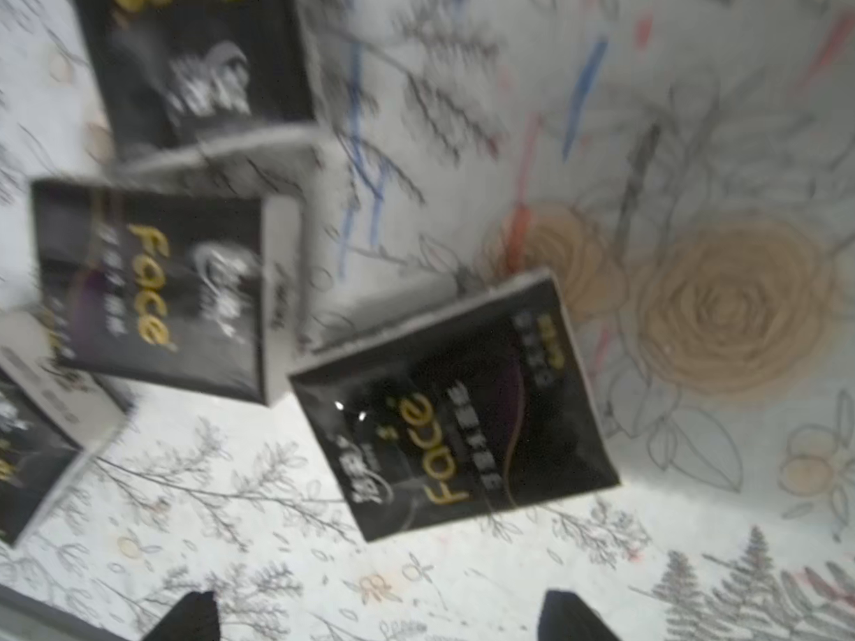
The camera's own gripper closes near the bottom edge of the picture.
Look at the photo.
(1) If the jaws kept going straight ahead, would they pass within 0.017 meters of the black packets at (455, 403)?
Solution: no
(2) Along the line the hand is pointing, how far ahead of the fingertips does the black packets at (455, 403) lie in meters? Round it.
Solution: 0.02
